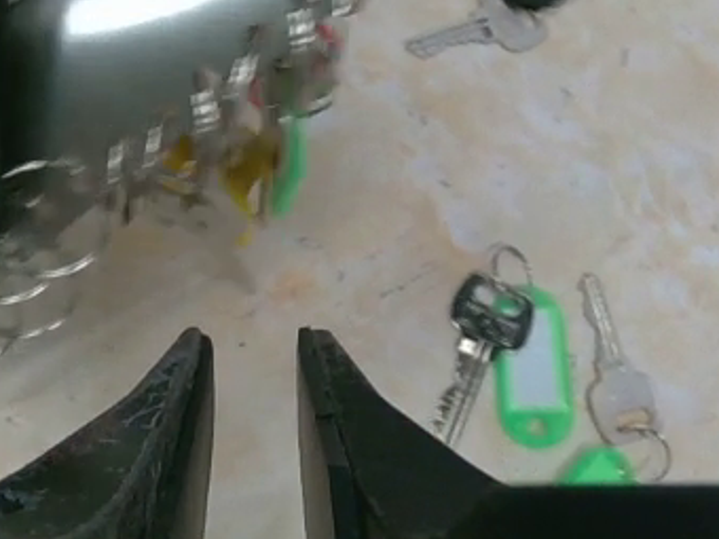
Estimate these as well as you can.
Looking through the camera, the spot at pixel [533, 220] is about 27.2 cm away.
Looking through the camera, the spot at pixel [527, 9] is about 29.1 cm away.
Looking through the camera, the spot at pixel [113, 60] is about 13.1 cm away.
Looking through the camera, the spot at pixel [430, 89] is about 27.2 cm away.
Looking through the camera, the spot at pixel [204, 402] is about 12.6 cm away.
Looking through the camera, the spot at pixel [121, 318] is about 22.3 cm away.
